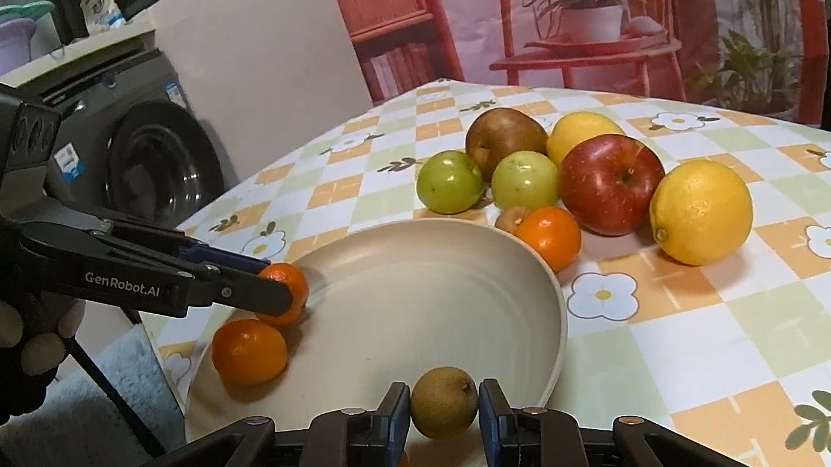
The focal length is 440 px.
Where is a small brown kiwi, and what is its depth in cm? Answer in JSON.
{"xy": [442, 406], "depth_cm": 13.3}
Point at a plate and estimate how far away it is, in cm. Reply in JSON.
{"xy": [406, 299], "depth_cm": 25.3}
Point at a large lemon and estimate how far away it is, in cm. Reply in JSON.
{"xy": [702, 209], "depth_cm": 19.0}
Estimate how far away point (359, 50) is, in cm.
84.9
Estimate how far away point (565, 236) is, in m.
0.228
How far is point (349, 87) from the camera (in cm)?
120.0
